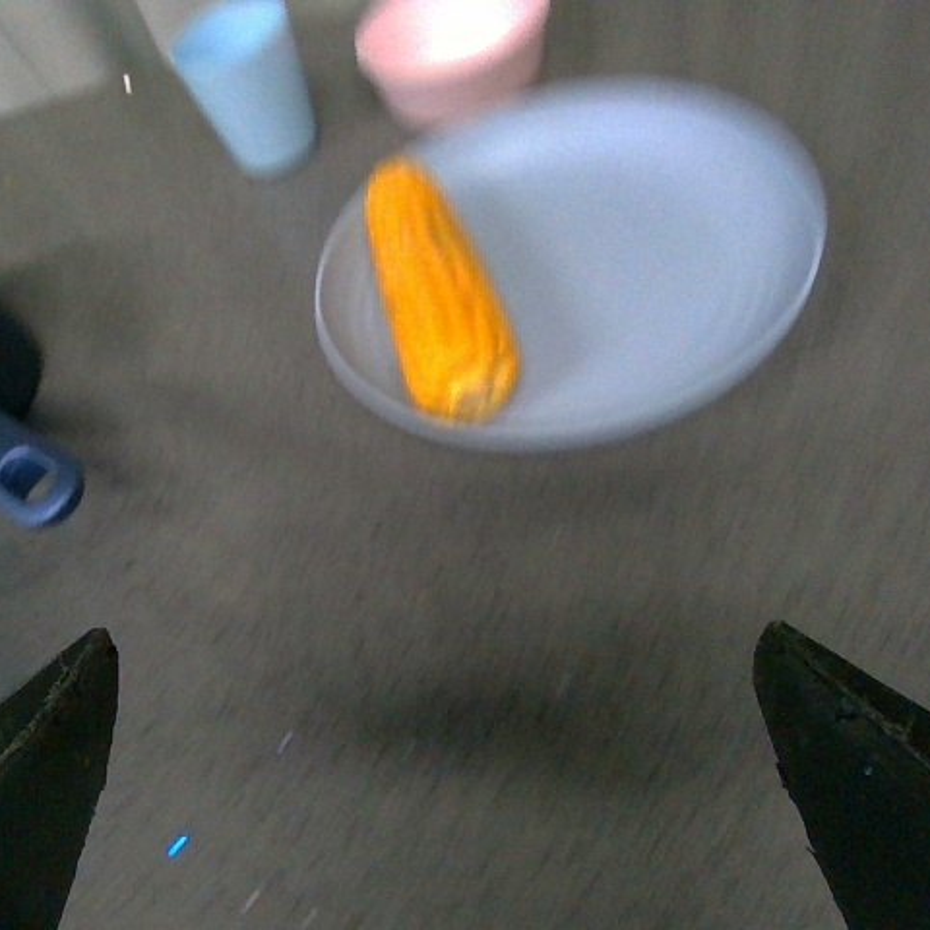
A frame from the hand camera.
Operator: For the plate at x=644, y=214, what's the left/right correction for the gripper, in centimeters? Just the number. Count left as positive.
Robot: -12.0
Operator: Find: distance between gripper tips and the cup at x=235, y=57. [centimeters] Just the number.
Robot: 42.0
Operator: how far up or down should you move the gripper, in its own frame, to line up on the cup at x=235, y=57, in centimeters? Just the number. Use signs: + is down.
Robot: -5.7
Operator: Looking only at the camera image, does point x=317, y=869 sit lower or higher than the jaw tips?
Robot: lower
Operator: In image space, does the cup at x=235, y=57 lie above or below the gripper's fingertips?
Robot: above
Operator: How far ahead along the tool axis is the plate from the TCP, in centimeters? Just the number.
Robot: 30.0
